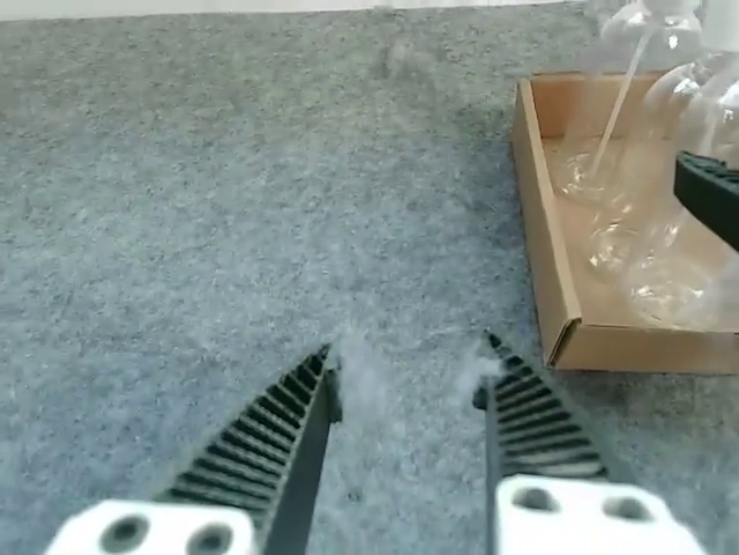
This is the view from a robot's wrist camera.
point x=151, y=405-point x=86, y=274 closer to camera: Point x=151, y=405.
point-to-point distance point x=433, y=220–point x=151, y=405: 163 mm.
point x=124, y=392 to point x=365, y=327 dist: 111 mm.
